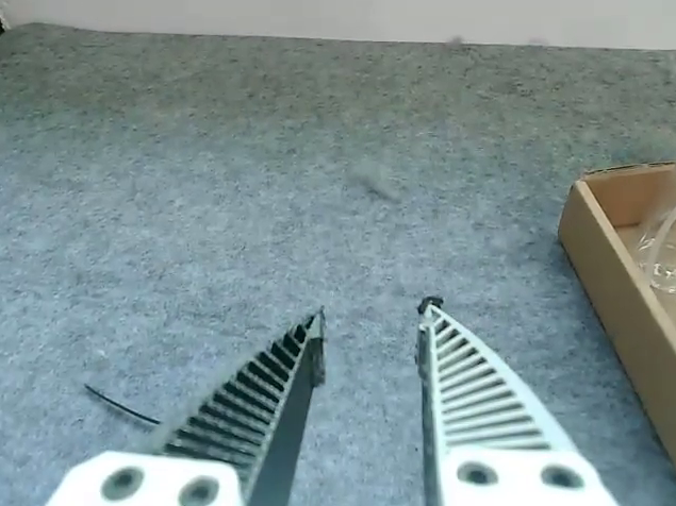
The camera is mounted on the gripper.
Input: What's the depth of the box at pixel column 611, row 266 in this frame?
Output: 216mm
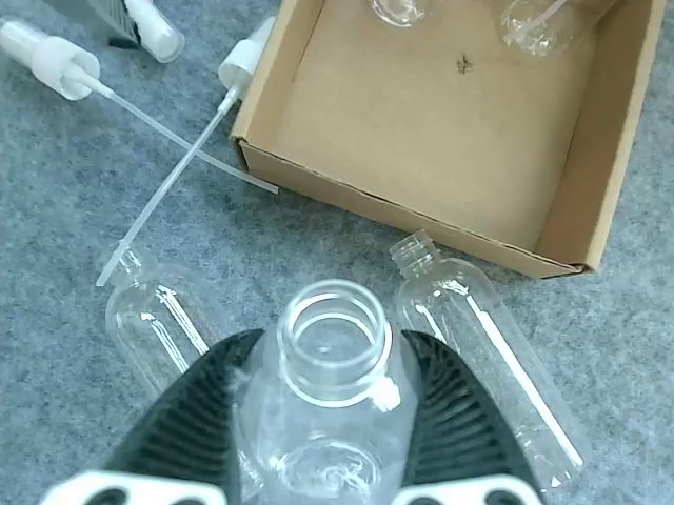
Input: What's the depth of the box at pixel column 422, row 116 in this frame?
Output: 236mm
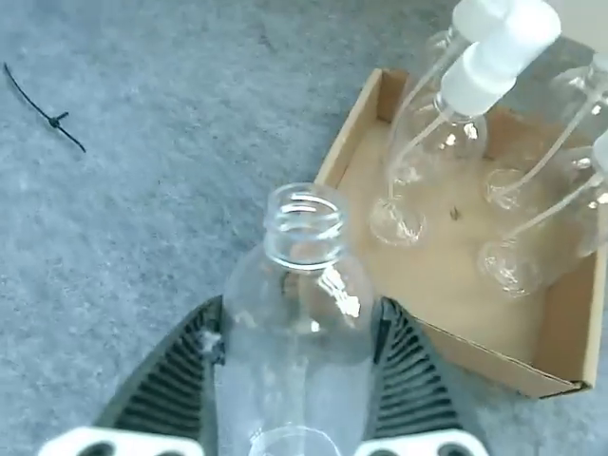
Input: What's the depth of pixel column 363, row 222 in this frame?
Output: 267mm
